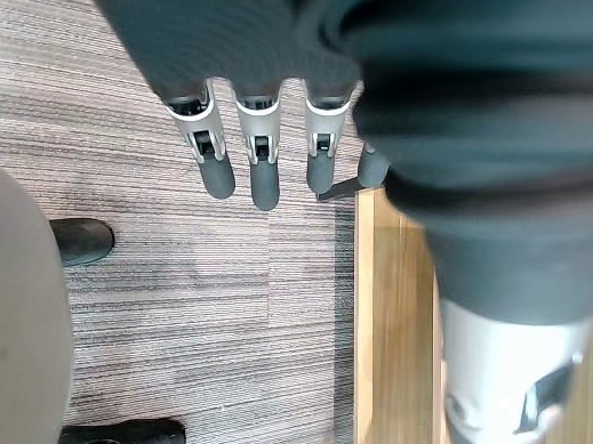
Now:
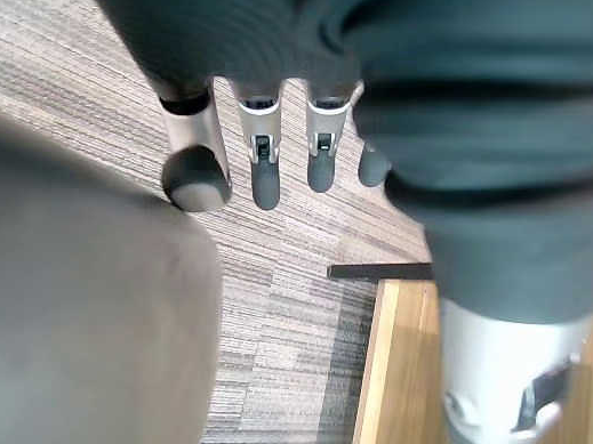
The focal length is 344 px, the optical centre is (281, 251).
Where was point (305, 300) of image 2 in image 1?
[301, 224]
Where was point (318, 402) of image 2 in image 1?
[329, 301]
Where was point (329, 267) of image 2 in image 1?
[318, 194]
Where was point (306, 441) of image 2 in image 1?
[325, 331]
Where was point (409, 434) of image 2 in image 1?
[400, 310]
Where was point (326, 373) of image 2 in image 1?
[331, 278]
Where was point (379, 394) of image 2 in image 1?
[369, 284]
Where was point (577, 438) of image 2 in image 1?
hidden
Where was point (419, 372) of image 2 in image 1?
[402, 262]
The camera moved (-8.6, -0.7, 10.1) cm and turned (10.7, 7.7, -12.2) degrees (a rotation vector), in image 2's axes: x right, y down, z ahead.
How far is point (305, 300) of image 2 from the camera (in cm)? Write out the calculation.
Match in image 1: (301, 224)
Lens distortion: small
Corrected for the turn = (301, 224) rotated by (-10.7, -7.7, 12.2) degrees = (253, 288)
Shift in x = 253 - 305 = -52 px
Pixels from centre = 253 - 281 = -28 px
Depth = (focal length * move right - pixels from centre * move ahead) / shift = (344 * (-8.6) - (-28) * 10.1) / (-52) = (-2958.4 - (-282.8)) / (-52) = -2675.6 / (-52) = 51.5 cm
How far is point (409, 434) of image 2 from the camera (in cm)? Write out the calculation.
Match in image 1: (400, 310)
Lens distortion: small
Corrected for the turn = (400, 310) rotated by (-10.7, -7.7, 12.2) degrees = (333, 395)
Shift in x = 333 - 409 = -76 px
Pixels from centre = 333 - 281 = 52 px
Depth = (focal length * move right - pixels from centre * move ahead) / shift = (344 * (-8.6) - 52 * 10.1) / (-76) = (-2958.4 - 525.2) / (-76) = -3483.6 / (-76) = 45.8 cm
